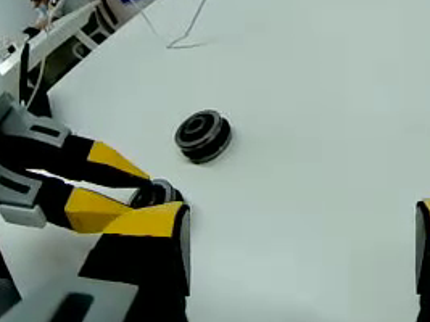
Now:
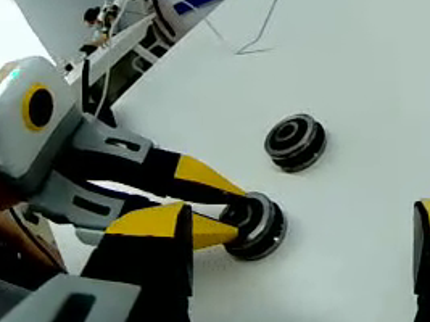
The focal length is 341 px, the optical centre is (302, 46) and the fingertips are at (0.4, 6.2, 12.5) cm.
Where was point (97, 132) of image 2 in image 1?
[23, 120]
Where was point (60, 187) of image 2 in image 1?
out of view
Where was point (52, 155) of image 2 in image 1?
out of view
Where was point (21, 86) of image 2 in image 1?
out of view
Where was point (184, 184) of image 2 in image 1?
[95, 167]
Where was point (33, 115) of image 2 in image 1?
out of view
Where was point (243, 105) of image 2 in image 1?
[166, 98]
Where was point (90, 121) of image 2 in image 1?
[18, 109]
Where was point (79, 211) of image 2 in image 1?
[3, 189]
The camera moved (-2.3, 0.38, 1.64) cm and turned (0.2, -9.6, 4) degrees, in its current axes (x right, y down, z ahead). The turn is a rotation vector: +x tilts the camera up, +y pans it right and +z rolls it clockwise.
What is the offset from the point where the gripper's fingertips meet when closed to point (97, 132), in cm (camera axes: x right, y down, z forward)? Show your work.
In image 1: (23, 120)
Lens distortion: too large to triangulate
Estimated depth ≈ 19.7 cm
Right of the camera ≈ -14.0 cm
Down from the camera ≈ 5.9 cm
Offset = (right, down, depth) - fingertips = (-14.0, 5.9, 19.7) - (0.4, 6.2, 12.5) = (-14.4, -0.3, 7.2) cm
Between the fingers? no
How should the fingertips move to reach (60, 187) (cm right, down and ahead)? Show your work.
In image 1: out of view, so can't triangulate
Estimated depth ≈ 15.3 cm
Right of the camera ≈ -14.6 cm
Down from the camera ≈ 8.5 cm
Offset = (right, down, depth) - fingertips = (-14.6, 8.5, 15.3) - (0.4, 6.2, 12.5) = (-15.0, 2.3, 2.8) cm
Between the fingers? no
